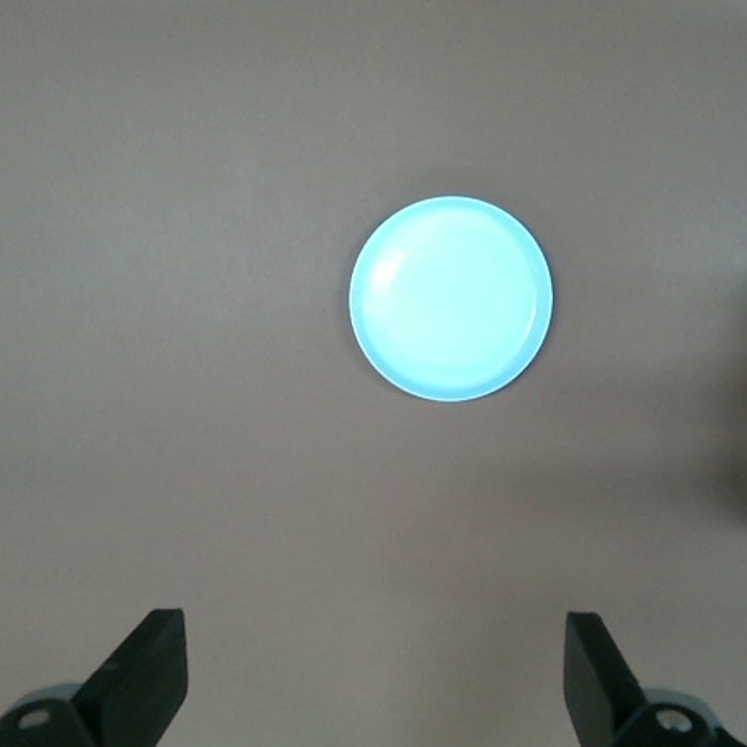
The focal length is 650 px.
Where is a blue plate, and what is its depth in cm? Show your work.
Pixel: (452, 291)
Edge pixels: (451, 198), (451, 400)
Apparent size = 400 − 198 = 202 px
True size ≈ 18.5 cm
Distance = focal length × true size / apparent size = 650 × 18.5 / 202 = 59.5 cm
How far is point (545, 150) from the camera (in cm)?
58.4
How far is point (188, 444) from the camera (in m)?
0.641
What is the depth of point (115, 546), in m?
0.661
